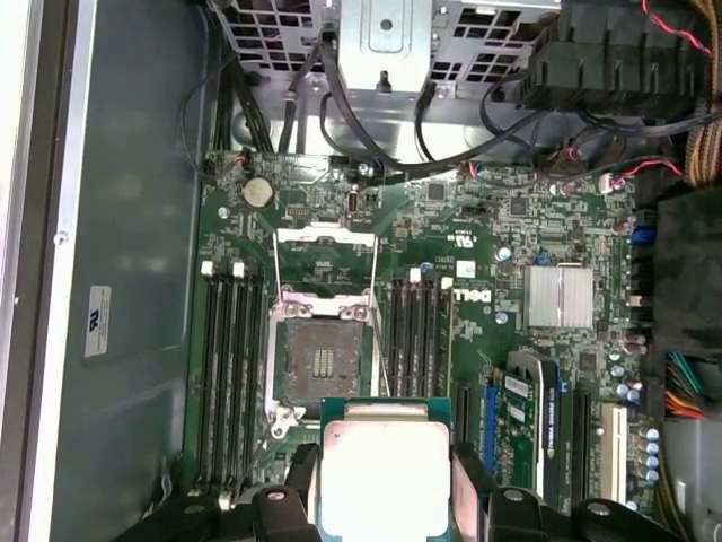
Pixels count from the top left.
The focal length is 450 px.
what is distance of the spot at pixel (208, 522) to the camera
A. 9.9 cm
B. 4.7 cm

A

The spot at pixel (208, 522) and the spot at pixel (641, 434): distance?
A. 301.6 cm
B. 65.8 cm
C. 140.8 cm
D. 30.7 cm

D

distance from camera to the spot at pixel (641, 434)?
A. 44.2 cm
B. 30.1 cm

B

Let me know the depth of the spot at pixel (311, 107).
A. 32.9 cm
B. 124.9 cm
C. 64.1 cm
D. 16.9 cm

A

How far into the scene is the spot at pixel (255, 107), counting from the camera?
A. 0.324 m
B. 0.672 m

A

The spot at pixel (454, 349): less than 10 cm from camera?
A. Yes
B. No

B

